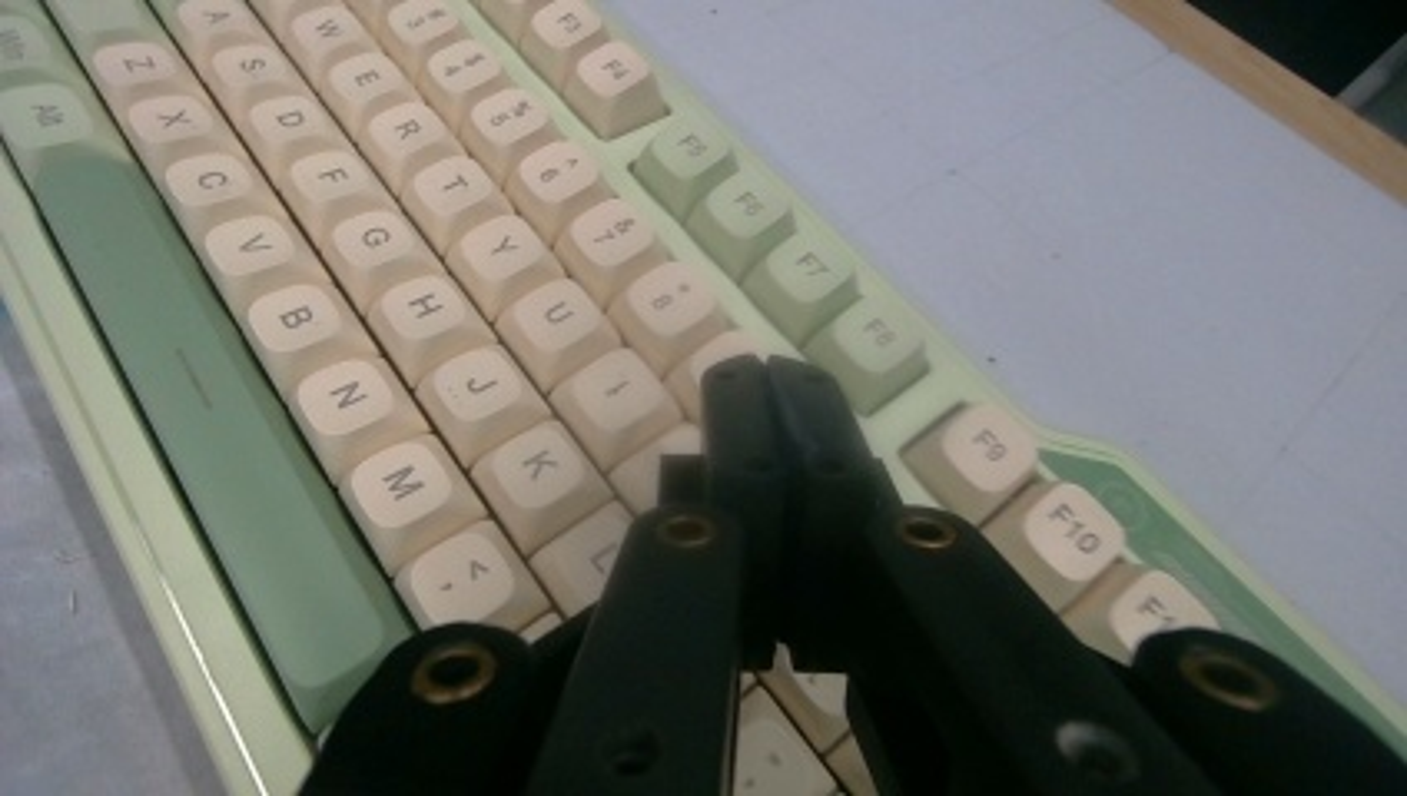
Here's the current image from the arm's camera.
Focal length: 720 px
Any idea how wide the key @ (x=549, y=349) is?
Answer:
1.7 centimeters
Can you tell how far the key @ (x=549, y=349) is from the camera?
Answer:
12.9 centimeters
